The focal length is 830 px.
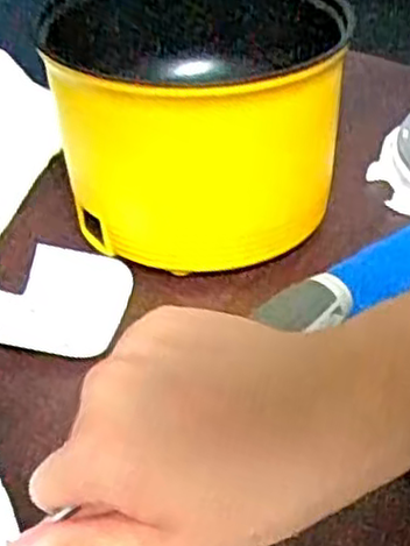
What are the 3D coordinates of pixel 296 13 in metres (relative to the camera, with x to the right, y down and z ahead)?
(0.057, -0.161, 0.525)

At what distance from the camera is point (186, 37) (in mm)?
554

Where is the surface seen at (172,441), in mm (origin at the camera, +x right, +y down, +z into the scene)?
(-10, 51, 247)

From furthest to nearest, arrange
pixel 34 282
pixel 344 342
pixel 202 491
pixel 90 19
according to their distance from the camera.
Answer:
pixel 90 19 → pixel 34 282 → pixel 344 342 → pixel 202 491

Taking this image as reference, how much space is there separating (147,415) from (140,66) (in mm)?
361

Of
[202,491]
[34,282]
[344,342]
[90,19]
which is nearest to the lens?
[202,491]

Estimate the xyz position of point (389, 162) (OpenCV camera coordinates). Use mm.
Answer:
(130, -78, 581)

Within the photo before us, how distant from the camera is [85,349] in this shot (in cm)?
43.2

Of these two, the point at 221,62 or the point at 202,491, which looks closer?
the point at 202,491

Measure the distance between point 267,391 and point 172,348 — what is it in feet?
0.12

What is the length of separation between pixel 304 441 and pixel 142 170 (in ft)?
0.90

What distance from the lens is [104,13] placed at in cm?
55.4

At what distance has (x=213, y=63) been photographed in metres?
0.56

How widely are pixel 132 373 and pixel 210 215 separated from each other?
261 millimetres

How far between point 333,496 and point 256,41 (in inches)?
14.60

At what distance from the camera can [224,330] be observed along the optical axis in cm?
27.7

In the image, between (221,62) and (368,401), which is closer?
(368,401)

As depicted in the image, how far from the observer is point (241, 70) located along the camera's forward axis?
22.03 inches

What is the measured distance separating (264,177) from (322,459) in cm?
27.1

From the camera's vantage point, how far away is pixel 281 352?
0.27 meters

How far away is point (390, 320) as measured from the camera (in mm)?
276

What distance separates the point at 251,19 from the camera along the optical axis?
54.5 cm

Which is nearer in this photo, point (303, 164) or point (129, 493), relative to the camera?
point (129, 493)
